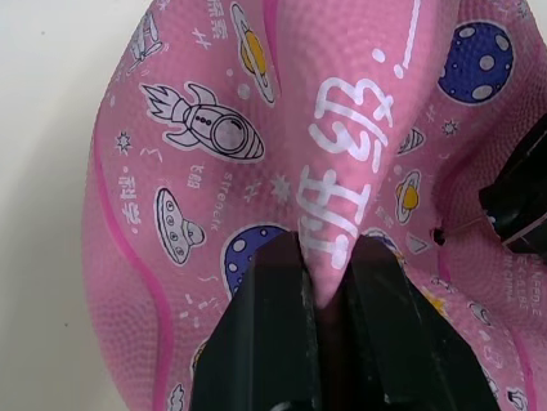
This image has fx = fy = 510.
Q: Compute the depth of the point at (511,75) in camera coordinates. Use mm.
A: Approximately 138 millimeters.
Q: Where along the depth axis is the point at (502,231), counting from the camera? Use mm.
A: Approximately 132 millimeters.
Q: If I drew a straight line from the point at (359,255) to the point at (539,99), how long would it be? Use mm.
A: Approximately 98 millimeters.
